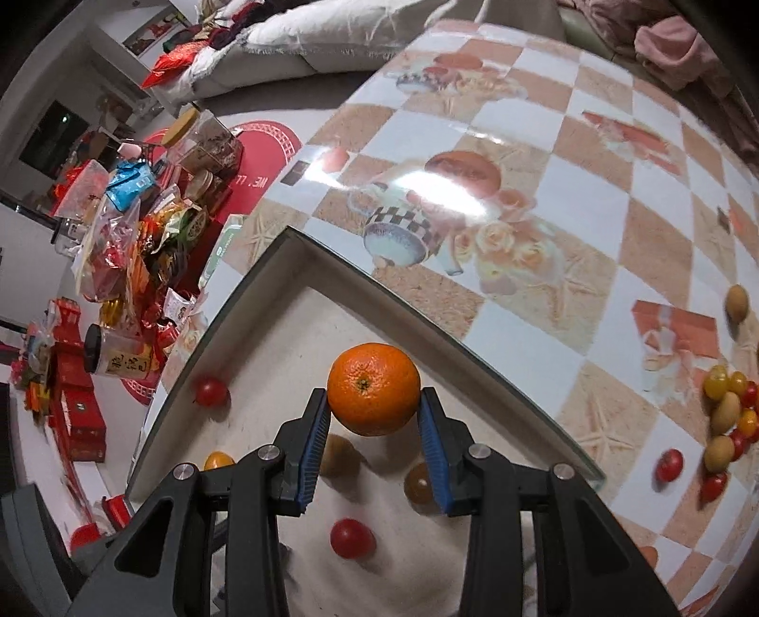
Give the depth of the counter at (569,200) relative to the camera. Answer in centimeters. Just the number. 14.3
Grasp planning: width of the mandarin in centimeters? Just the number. 3.7
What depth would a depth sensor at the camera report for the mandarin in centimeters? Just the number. 10.5
